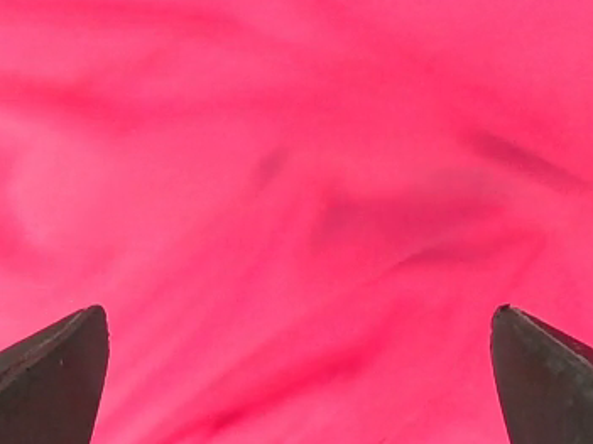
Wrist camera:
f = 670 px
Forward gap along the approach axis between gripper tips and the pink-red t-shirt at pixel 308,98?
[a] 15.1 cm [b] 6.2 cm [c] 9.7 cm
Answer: [c]
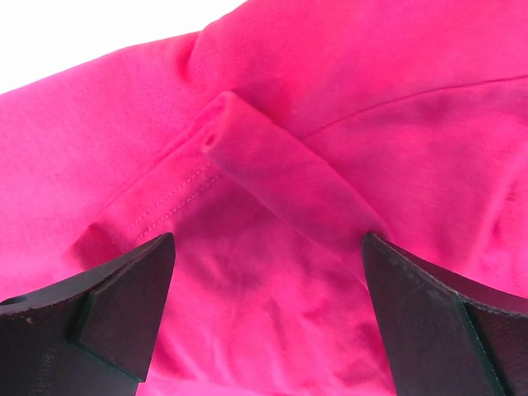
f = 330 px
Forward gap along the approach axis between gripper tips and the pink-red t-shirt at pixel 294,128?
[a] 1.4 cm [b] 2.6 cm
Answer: [b]
